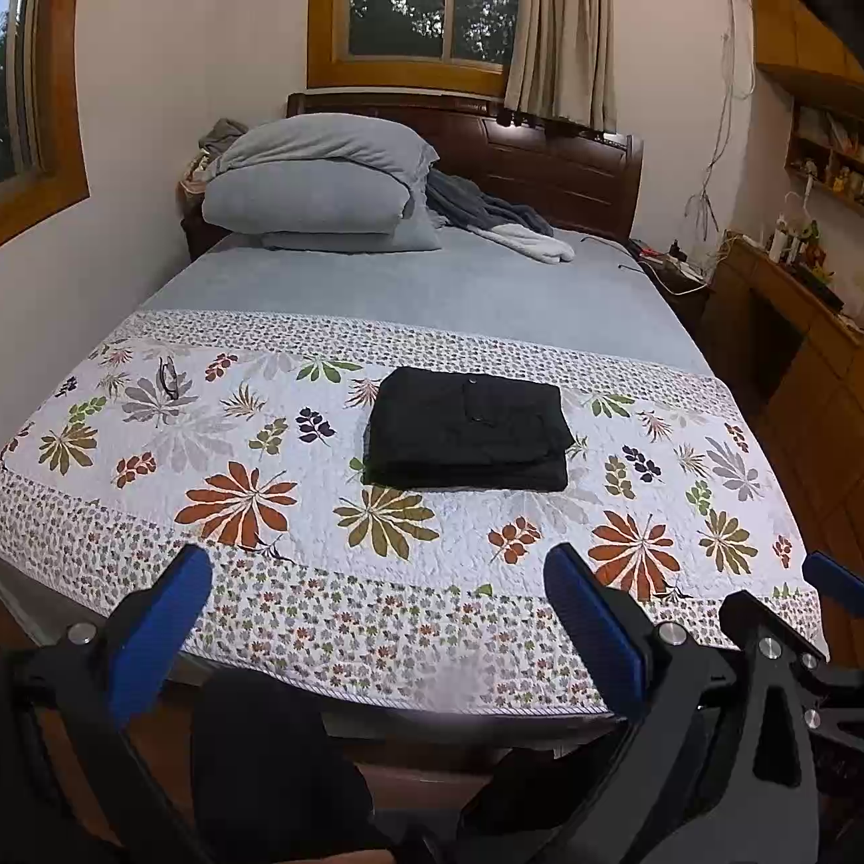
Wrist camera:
Prompt: The black pants, length end to end? Tell me briefly.
Response: Best guess, 34.7 centimeters.

Prompt: Between the floral quilt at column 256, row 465 and the dark wooden headboard at column 561, row 159, how far is it? Answer in a sentence.
Response: That's roughly 203.8 centimeters.

Prompt: The dark wooden headboard and the floral quilt: which one is nearer to the camera? Tell me briefly.
Response: the floral quilt

Prompt: Tell me the distance from the camera to the black pants. Answer in a sentence.
Response: It's roughly 63.9 centimeters from the lens.

